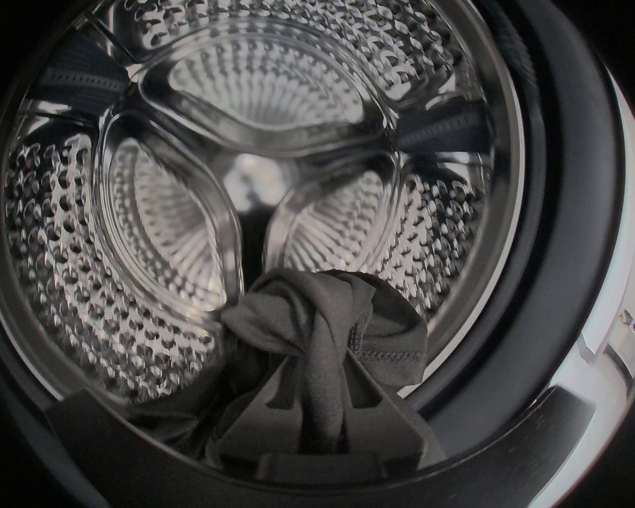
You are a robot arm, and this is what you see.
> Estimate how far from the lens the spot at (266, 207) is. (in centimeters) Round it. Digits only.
21
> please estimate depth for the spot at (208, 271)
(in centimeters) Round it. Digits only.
24
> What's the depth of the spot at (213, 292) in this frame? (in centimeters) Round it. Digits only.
25
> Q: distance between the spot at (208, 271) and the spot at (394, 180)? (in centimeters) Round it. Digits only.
33
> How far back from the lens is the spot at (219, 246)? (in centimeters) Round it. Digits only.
23
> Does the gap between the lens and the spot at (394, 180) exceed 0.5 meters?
No.
